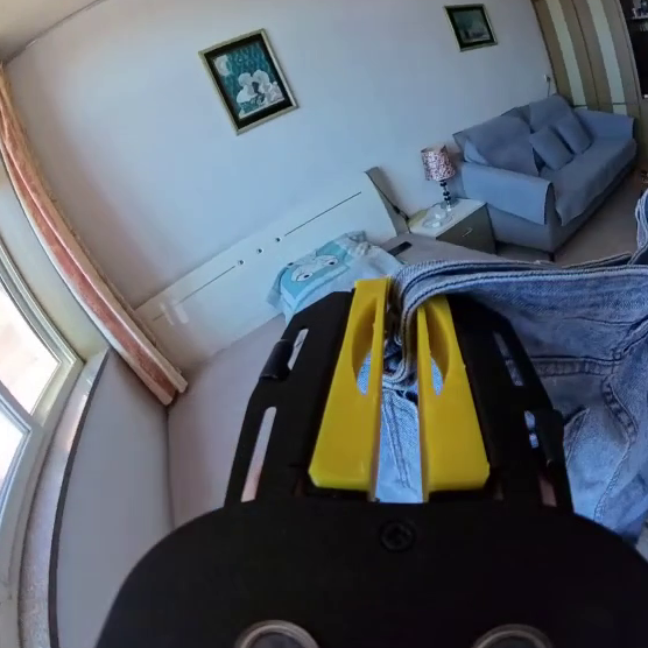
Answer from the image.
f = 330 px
what is distance of the spot at x=94, y=326 to the camera
[feet]
Answer: 5.9
what is distance of the spot at x=446, y=160 to the camera
[feet]
Answer: 7.5
what is distance of the spot at x=170, y=514 to the camera
[feet]
Answer: 4.4
what is distance of the spot at x=549, y=103 to the camera
[feet]
Answer: 8.2
what is distance of the spot at x=438, y=40 to the camera
[feet]
Answer: 6.8
what is distance of the spot at x=153, y=170 to the camera
[feet]
Answer: 6.2
At what distance from the camera does the spot at x=249, y=364 appear? [feet]
Answer: 6.6
